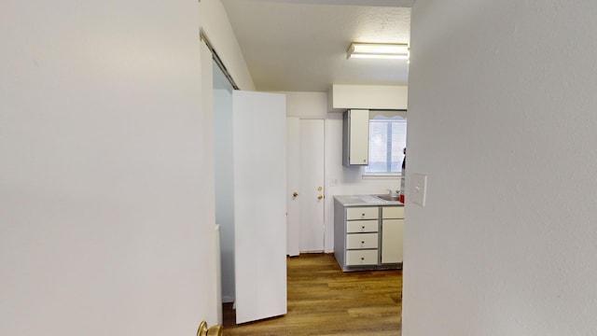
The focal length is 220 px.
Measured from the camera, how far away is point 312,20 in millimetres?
1511

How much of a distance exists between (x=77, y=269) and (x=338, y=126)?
324 centimetres

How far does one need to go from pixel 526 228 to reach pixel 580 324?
0.17 meters

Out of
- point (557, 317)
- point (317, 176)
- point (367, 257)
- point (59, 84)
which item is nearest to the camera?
point (59, 84)

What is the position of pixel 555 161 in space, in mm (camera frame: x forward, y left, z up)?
(437, -503, 12)

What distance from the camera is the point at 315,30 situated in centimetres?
164

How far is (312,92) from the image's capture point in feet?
10.6

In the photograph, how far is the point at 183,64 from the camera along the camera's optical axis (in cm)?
55

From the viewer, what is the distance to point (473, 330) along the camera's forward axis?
2.03 feet

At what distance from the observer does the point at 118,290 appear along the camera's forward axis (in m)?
0.33

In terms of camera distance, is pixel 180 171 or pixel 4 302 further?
pixel 180 171

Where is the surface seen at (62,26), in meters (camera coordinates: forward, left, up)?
(0.25, 0.27, 0.16)

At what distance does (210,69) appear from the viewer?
1.14 meters

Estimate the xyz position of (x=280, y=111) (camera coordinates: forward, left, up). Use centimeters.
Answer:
(186, 15, 47)

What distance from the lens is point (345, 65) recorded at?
230cm

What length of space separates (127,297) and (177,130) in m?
0.34

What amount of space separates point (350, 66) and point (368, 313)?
2.40 metres

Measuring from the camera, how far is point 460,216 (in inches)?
26.6

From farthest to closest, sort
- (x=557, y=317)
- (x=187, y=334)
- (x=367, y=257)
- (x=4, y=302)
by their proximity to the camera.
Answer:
1. (x=367, y=257)
2. (x=187, y=334)
3. (x=557, y=317)
4. (x=4, y=302)

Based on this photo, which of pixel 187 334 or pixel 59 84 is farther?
pixel 187 334

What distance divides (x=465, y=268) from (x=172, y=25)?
3.29ft

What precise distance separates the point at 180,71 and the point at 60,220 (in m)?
0.40

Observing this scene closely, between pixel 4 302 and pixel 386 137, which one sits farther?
pixel 386 137
